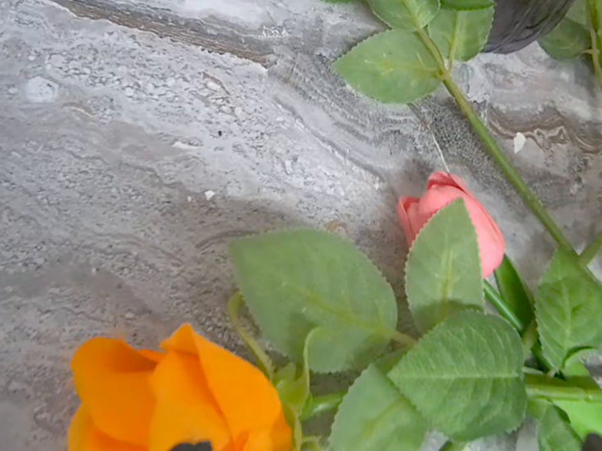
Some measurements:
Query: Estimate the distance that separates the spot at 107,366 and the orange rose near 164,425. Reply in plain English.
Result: Taking depth into account, the spot at 107,366 and the orange rose near 164,425 are 2.2 centimetres apart.
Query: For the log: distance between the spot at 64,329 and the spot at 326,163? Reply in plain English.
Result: In the real scene, the spot at 64,329 and the spot at 326,163 are separated by 10.8 centimetres, point to point.
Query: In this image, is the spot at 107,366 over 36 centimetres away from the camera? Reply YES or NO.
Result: NO
